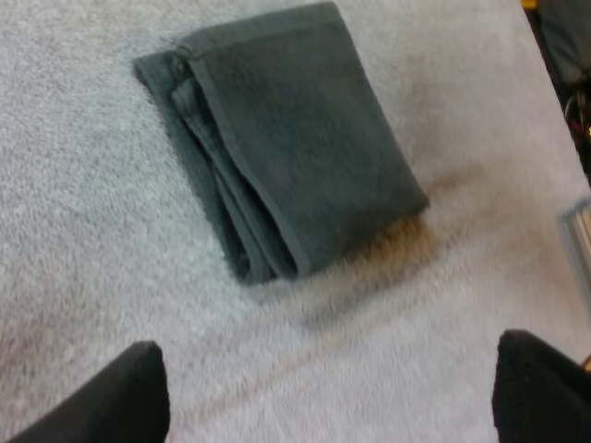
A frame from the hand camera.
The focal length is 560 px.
How far back from the lens is point (168, 44), in centimeters?
Answer:
32.4 cm
I want to know how far point (87, 275) is from the camera. In centimeters, please.
Answer:
26.7 cm
I want to know how far point (172, 321) is from the camera. In centimeters, please.
Answer:
28.7 cm
Could you estimate how far point (430, 366) is from the camera, in centimeters?
Answer:
39.6 cm
